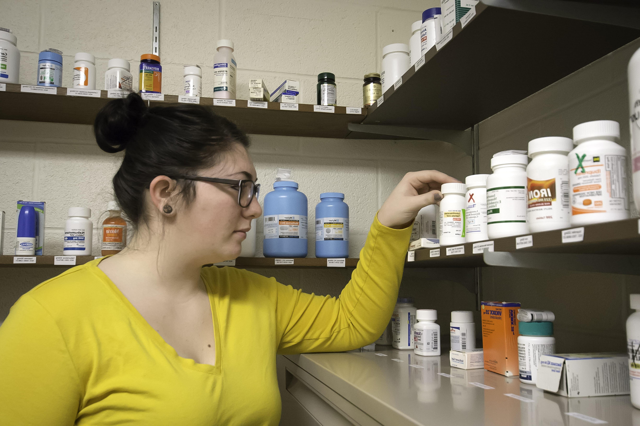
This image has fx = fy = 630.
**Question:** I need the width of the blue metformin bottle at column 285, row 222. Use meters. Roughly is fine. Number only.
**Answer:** 0.09

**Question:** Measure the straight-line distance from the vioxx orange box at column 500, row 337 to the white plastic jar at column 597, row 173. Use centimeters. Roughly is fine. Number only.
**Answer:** 39

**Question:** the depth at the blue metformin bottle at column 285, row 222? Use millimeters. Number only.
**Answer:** 1376

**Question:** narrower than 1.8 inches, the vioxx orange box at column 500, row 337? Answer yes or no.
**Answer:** No

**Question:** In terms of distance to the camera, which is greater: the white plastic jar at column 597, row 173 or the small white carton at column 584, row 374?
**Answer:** small white carton

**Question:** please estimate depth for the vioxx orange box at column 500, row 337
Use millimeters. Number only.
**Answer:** 1048

